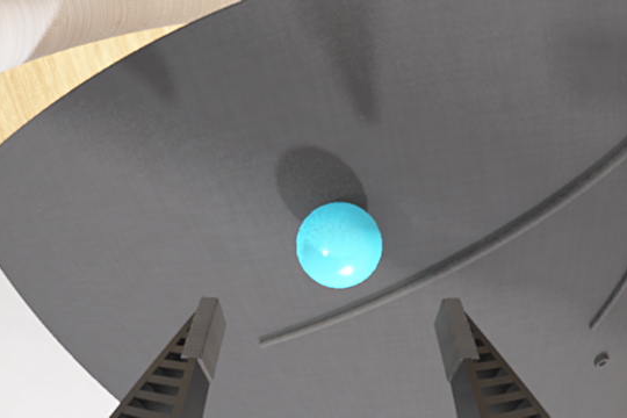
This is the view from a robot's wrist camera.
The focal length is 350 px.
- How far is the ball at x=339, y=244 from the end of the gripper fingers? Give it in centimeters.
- That's about 4.5 cm.
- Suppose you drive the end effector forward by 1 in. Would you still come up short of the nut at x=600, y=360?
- yes
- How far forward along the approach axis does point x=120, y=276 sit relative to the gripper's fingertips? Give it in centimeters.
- Looks like 11.6 cm.
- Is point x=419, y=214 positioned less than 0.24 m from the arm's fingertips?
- yes
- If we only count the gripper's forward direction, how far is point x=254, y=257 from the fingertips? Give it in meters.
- Still 0.098 m.
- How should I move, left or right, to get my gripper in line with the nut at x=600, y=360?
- The nut at x=600, y=360? right.
